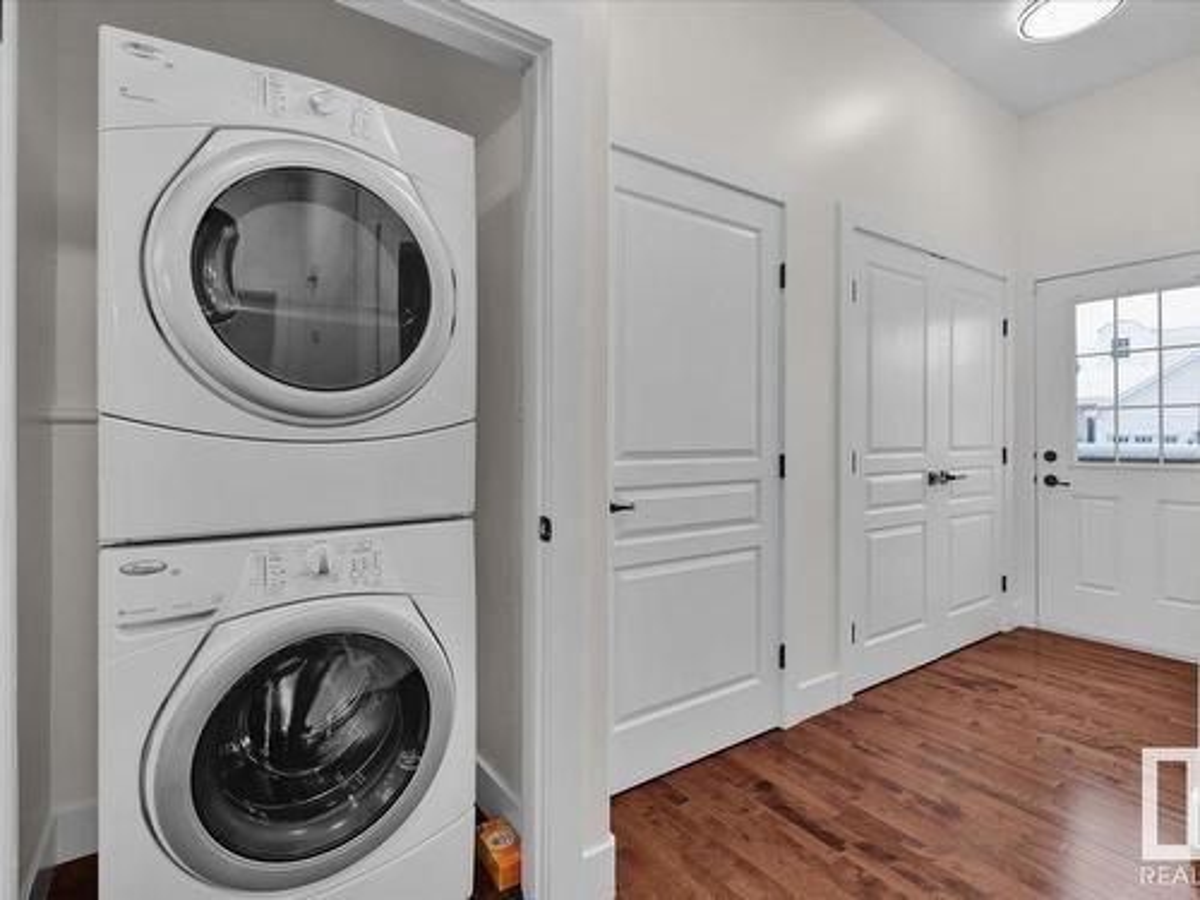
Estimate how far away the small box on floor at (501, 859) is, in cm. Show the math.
Edge pixels: (497, 816), (500, 893)
True size: about 18.8 cm
Apparent size = sqrt((500 - 497)^2 + (893 - 816)^2) = 77 px
Focal length: about 620 px
Distance from the camera = focal length * true size / apparent size = 620 * 18.8 / 77 = 151.4 cm
